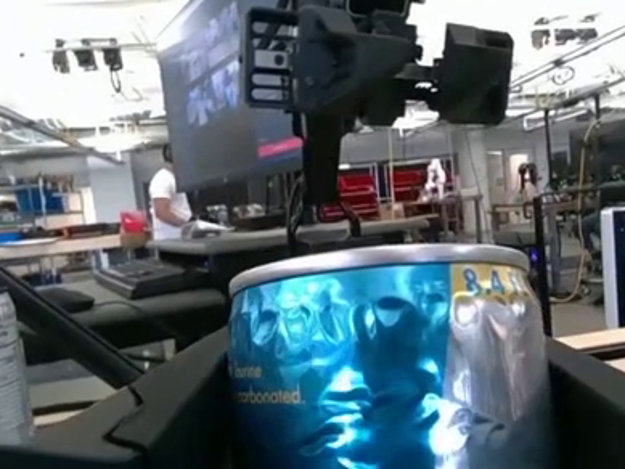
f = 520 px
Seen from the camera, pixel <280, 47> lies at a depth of 31.2 centimeters.
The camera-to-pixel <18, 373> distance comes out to 30.4 centimeters.
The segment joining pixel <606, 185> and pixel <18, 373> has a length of 451.7 centimeters.
